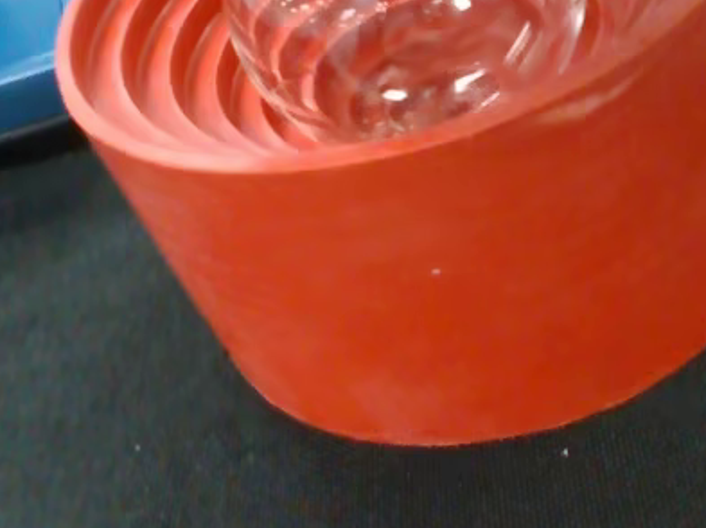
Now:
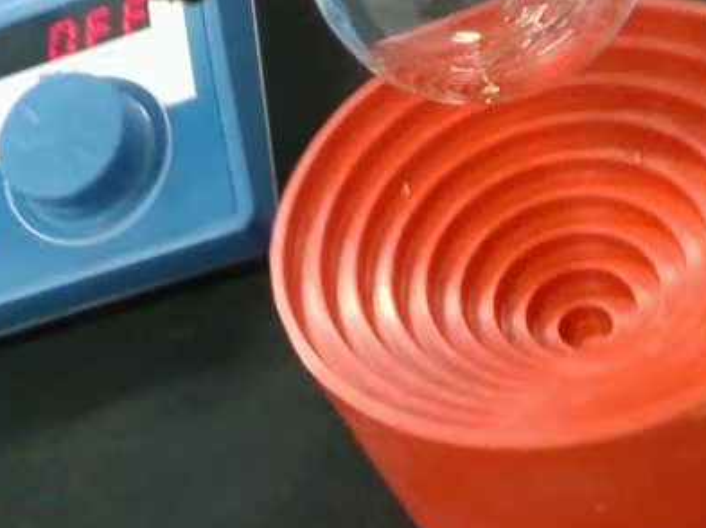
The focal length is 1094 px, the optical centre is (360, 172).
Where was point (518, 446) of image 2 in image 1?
[320, 166]
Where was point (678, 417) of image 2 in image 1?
[525, 117]
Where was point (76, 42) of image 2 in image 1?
out of view
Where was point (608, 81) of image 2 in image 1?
out of view
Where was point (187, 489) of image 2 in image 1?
out of view
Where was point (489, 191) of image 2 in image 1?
out of view
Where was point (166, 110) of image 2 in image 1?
out of view
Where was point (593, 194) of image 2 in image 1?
out of view
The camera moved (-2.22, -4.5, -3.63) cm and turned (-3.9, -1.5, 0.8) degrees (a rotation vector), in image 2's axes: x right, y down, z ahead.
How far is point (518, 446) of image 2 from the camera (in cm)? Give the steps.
In image 1: (320, 166)
Lens distortion: small
Corrected for the turn = (320, 166) rotated by (3.9, 1.5, -0.8) degrees = (348, 92)
Parallax in y = 92 - 446 = -354 px
Pixels from centre = 92 - 172 = -80 px
Depth = (focal length * move down - pixels from centre * move ahead) / parallax = (1094 * (-4.5) - (-80) * (-3.63)) / (-354) = (-4923 - 290.4) / (-354) = -5213.4 / (-354) = 14.7 cm
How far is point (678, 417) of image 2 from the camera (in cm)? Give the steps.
In image 1: (525, 117)
Lens distortion: small
Corrected for the turn = (525, 117) rotated by (3.9, 1.5, -0.8) degrees = (554, 39)
Parallax in y = 39 - 417 = -378 px
Pixels from centre = 39 - 172 = -133 px
Depth = (focal length * move down - pixels from centre * move ahead) / parallax = (1094 * (-4.5) - (-133) * (-3.63)) / (-378) = (-4923 - 482.79) / (-378) = -5405.79 / (-378) = 14.3 cm
